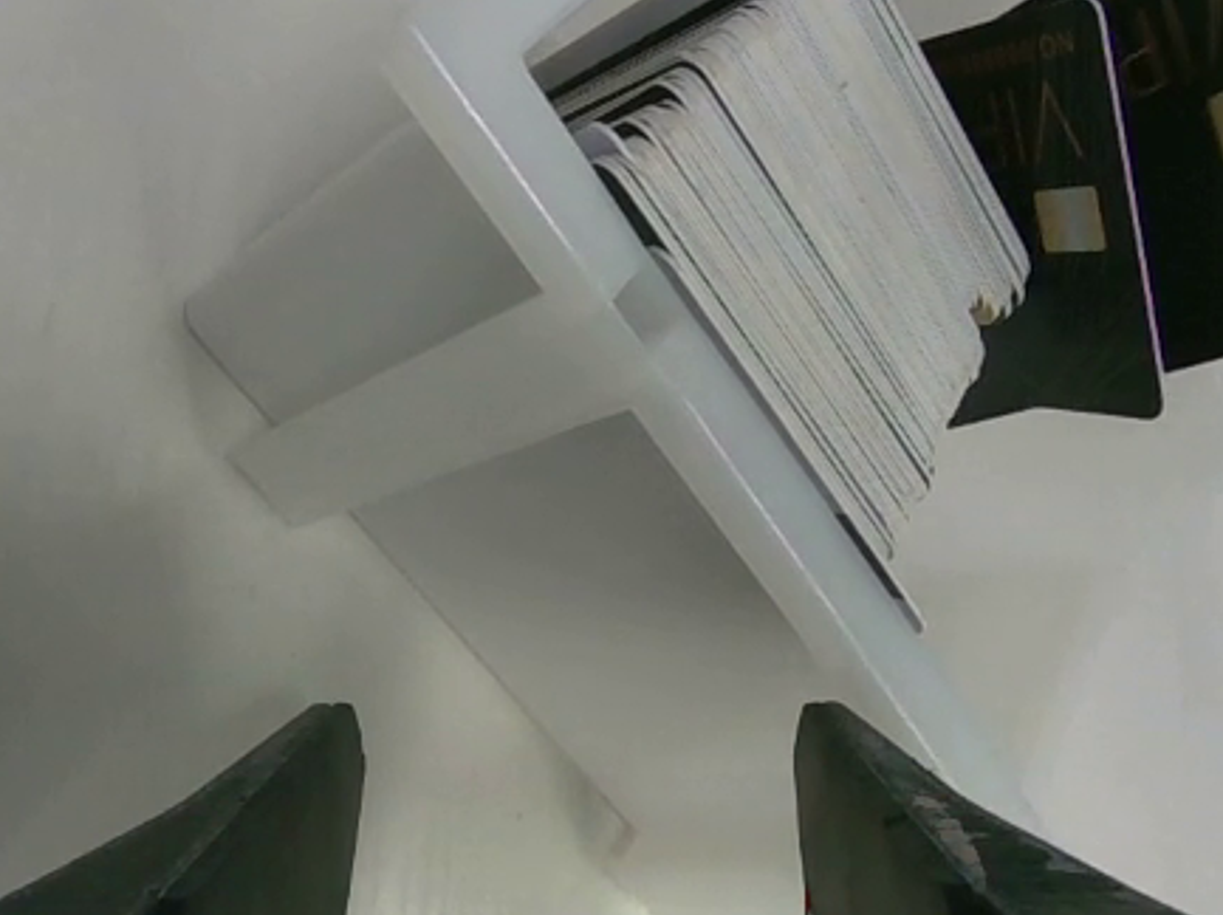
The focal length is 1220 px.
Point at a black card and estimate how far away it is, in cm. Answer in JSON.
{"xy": [1026, 66], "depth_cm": 15.7}
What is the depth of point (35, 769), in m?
0.147
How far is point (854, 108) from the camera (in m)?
0.141
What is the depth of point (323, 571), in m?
0.177
